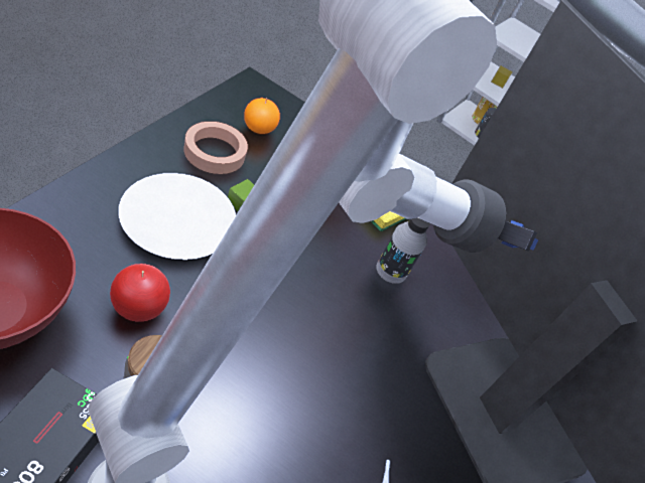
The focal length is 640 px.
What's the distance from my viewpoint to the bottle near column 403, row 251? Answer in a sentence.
The photo places the bottle near column 403, row 251 at a depth of 94.5 centimeters.
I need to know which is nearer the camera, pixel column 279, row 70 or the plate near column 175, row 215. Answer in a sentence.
Between pixel column 279, row 70 and the plate near column 175, row 215, the one that comes first in depth is the plate near column 175, row 215.
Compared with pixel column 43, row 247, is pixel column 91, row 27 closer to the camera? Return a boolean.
False
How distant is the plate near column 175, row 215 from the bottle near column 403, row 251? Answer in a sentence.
A string stretched from the bottle near column 403, row 251 to the plate near column 175, row 215 would measure 34.5 centimeters.
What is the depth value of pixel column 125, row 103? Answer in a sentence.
Pixel column 125, row 103 lies at roughly 211.2 centimeters from the camera.
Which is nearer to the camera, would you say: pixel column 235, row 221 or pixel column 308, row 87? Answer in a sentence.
Looking at pixel column 235, row 221 and pixel column 308, row 87, what sits nearer the lens is pixel column 235, row 221.
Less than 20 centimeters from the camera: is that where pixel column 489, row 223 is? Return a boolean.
False
